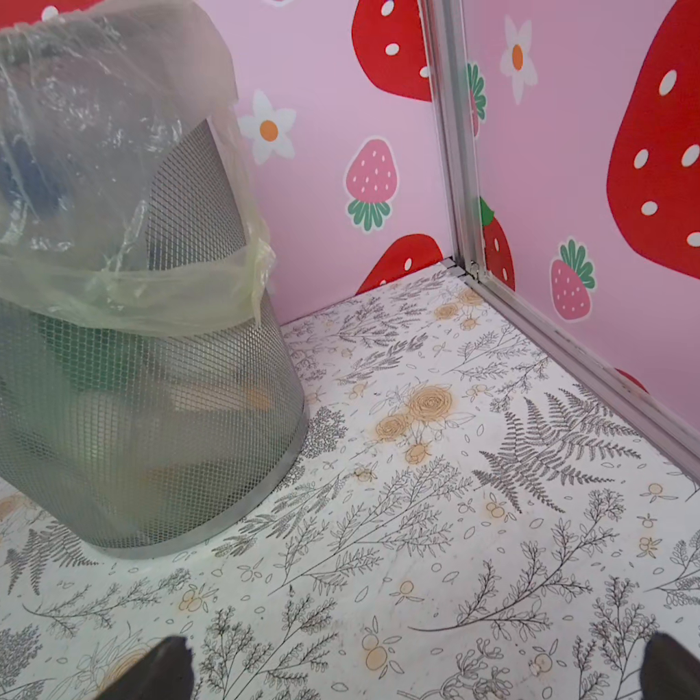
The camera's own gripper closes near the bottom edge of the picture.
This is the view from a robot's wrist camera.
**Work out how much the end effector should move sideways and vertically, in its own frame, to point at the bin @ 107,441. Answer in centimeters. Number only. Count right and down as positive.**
[-18.7, 5.4]

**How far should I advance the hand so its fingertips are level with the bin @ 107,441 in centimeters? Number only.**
17.4

